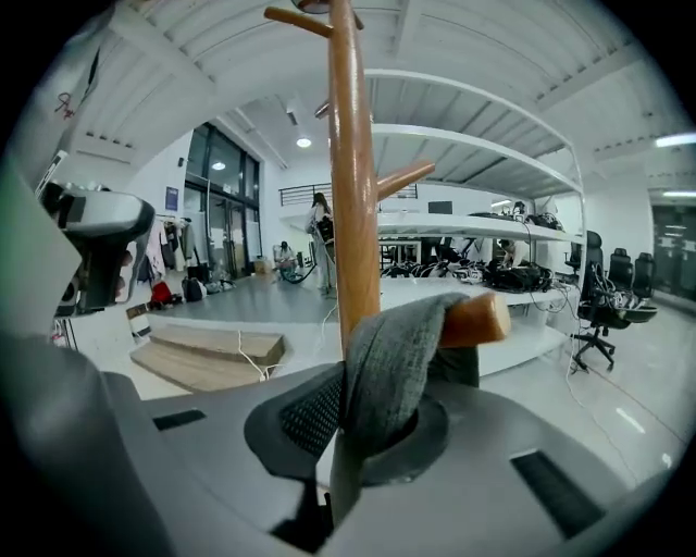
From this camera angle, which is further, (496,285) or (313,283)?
(313,283)

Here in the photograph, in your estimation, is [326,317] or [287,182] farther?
[287,182]

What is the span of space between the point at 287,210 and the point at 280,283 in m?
3.792

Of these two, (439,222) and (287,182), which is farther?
(287,182)

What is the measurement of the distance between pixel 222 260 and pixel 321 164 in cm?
442.3

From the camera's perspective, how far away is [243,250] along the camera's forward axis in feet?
14.353

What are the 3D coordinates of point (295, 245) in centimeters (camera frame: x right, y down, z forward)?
(-226.0, -137.7, 638.0)

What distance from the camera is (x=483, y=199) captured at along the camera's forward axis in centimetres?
314.2

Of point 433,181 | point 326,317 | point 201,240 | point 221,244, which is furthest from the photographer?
point 221,244

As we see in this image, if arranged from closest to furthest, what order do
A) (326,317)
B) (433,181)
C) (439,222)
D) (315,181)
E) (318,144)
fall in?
(439,222)
(433,181)
(326,317)
(318,144)
(315,181)

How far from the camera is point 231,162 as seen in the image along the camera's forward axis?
135.99 inches

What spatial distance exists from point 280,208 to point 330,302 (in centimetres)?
534.6

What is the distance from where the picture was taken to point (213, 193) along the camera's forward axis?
310.4 cm

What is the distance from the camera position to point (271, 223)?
17.309 ft

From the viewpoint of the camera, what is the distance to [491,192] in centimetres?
111.4

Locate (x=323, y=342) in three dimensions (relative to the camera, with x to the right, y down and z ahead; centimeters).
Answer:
(-24.8, 56.6, 141.4)

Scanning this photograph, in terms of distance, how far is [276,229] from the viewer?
5589mm

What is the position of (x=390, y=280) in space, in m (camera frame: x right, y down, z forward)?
(0.292, 0.006, 1.185)

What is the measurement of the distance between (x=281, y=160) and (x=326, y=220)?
15.391ft

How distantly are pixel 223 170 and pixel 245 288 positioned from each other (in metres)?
3.426

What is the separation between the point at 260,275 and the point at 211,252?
154.8cm

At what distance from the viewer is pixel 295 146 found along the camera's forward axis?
429.8 centimetres

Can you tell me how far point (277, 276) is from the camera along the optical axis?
4153 mm
